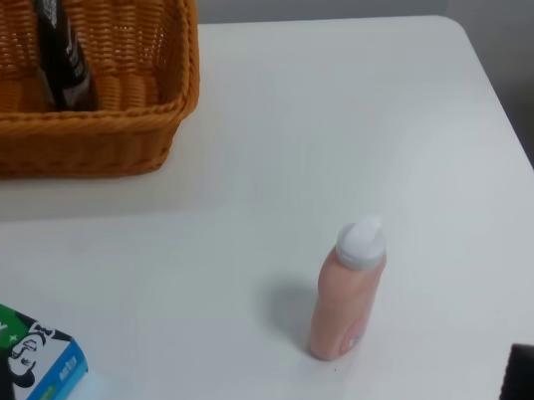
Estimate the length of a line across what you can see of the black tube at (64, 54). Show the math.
Actual size ~ 3.5 cm
Edges: (40, 61), (83, 50)
Size in the image = sqrt((83 - 40)**2 + (61 - 50)**2) = 44 px
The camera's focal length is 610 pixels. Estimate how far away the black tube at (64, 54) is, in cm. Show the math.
Distance from the camera = focal length * actual size / size in the image = 610 * 3.5 / 44 = 48.5 cm
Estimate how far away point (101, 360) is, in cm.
41.6
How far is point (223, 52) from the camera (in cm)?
63.8
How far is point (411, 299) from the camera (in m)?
0.455
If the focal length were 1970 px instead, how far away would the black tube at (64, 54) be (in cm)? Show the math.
Distance from the camera = focal length * actual size / size in the image = 1970 * 3.5 / 44 = 156.7 cm
